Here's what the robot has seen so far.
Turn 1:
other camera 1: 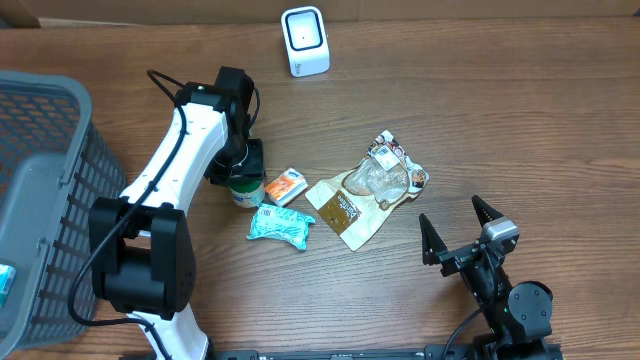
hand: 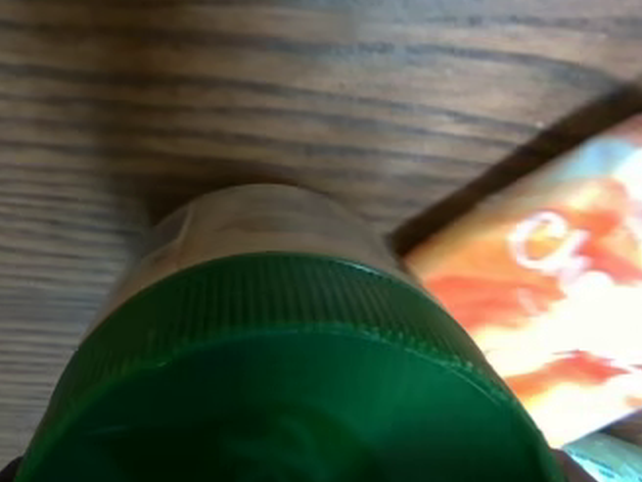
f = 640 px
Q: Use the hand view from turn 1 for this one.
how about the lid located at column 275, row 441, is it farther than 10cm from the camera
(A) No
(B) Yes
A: (A) No
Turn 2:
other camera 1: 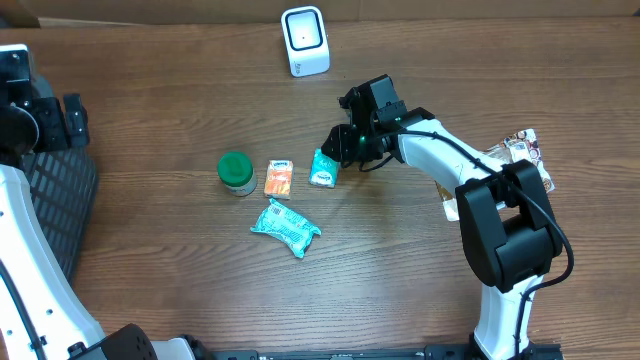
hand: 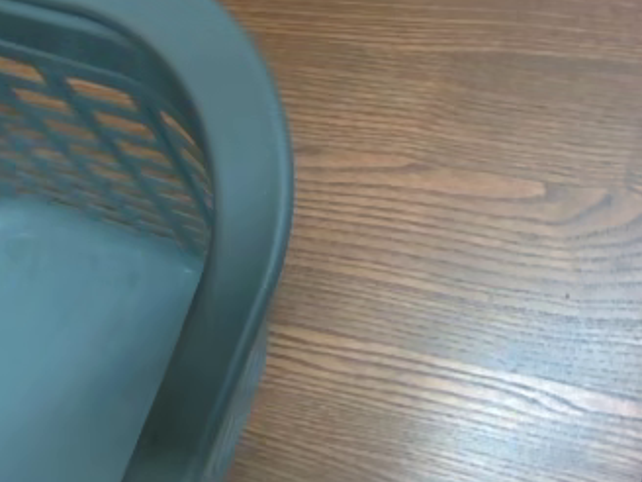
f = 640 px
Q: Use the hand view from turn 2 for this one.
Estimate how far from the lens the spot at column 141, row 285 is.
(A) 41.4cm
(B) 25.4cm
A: (A) 41.4cm
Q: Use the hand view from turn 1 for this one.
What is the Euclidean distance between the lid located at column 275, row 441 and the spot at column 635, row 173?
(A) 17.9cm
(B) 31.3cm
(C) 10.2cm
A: (C) 10.2cm
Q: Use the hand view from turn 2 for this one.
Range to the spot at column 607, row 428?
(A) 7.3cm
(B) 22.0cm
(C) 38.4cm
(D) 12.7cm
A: (C) 38.4cm
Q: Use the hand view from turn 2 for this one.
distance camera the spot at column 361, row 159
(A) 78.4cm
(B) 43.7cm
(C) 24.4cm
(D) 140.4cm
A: (B) 43.7cm
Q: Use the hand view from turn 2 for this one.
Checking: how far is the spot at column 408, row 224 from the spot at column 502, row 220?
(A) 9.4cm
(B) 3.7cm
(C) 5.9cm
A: (C) 5.9cm
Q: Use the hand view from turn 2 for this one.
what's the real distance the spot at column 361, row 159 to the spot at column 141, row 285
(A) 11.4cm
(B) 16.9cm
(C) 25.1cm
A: (B) 16.9cm
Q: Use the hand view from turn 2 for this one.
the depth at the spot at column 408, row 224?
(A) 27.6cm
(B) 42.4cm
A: (B) 42.4cm
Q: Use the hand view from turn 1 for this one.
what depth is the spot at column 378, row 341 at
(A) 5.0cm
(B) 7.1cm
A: (B) 7.1cm
